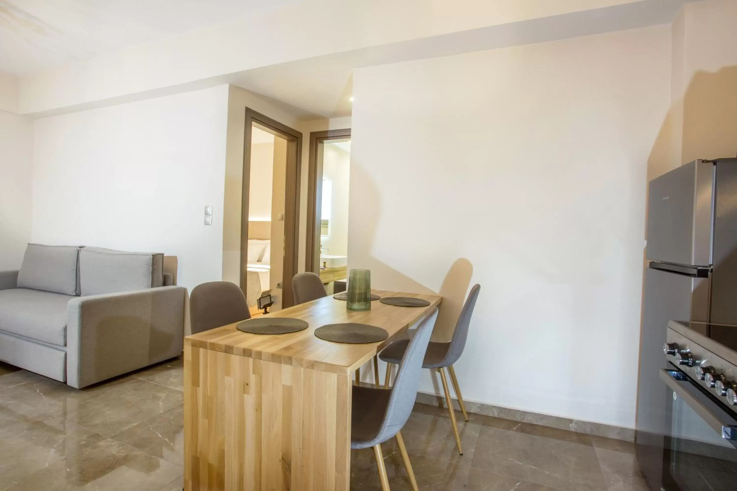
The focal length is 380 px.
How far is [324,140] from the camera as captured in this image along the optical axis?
163 inches

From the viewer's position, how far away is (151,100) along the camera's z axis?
142 inches

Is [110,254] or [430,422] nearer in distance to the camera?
[430,422]

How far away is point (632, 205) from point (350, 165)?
178cm

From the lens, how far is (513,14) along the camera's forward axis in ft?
7.00

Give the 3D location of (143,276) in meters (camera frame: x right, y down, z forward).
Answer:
(-1.84, 0.25, 3.09)

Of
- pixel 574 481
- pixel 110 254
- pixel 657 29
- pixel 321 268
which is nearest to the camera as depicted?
pixel 574 481

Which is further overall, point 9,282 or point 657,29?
point 9,282

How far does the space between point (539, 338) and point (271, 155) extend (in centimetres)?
552

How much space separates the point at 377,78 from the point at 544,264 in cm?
175

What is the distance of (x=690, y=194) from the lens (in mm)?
1463

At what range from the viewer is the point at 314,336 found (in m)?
1.47

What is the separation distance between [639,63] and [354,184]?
1887 millimetres

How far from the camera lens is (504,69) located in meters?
2.42

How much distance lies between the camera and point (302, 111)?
3875mm

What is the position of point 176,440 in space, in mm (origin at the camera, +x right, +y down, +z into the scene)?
(-1033, 1047, 2031)

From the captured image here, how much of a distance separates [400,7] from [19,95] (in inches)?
177

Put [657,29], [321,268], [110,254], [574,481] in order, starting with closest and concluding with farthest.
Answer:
1. [574,481]
2. [657,29]
3. [110,254]
4. [321,268]

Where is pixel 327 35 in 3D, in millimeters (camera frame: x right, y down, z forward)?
(-280, -1435, 2584)

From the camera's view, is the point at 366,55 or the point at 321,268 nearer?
the point at 366,55

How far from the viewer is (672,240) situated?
1.61m

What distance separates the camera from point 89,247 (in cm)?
355

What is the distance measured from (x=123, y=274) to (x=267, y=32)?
226 centimetres
